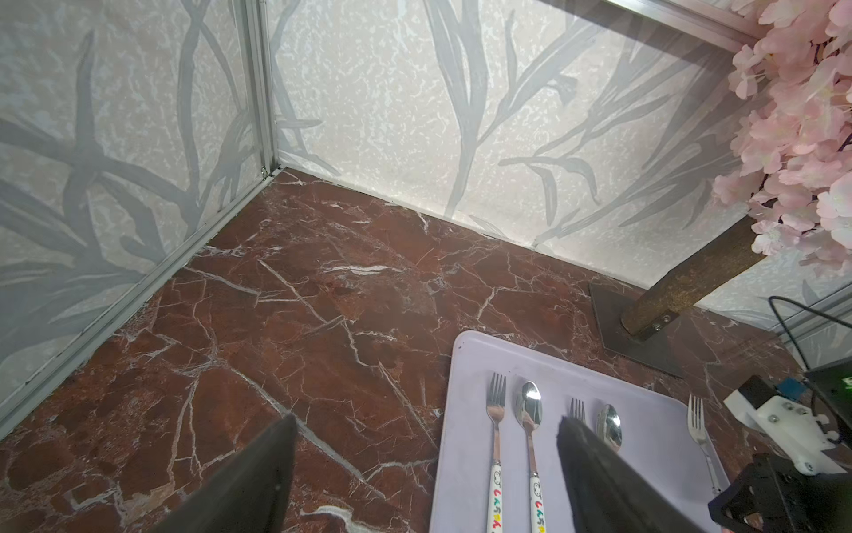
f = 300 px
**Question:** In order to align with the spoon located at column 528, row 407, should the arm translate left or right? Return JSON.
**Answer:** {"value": "right"}

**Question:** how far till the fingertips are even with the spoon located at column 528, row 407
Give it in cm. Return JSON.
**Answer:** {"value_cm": 19.3}

